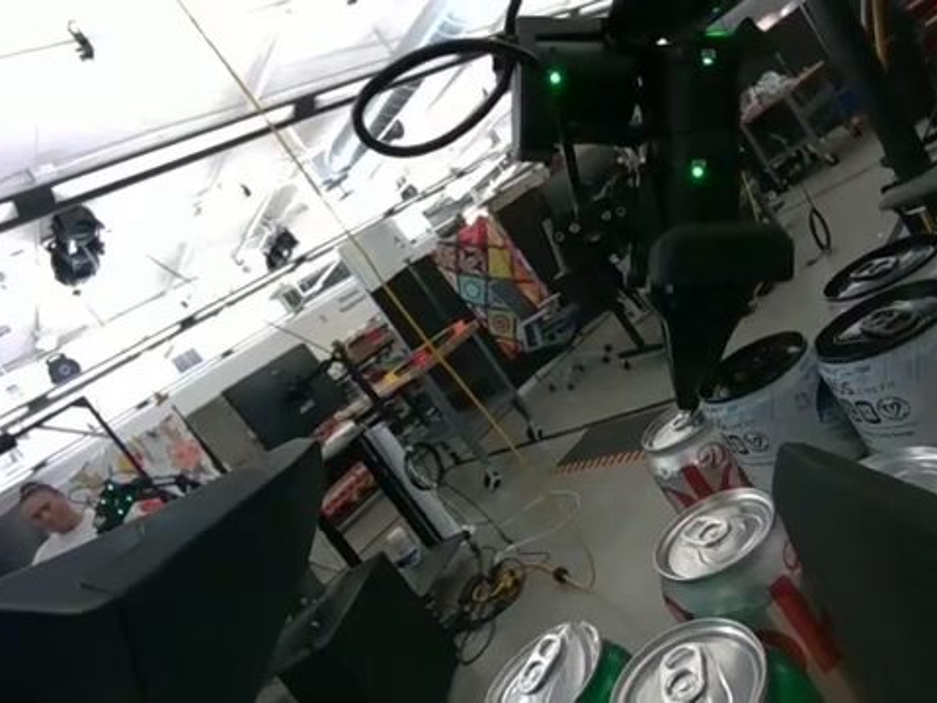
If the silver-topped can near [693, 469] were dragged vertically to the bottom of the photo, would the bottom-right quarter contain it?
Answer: yes
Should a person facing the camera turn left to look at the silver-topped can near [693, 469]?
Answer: yes
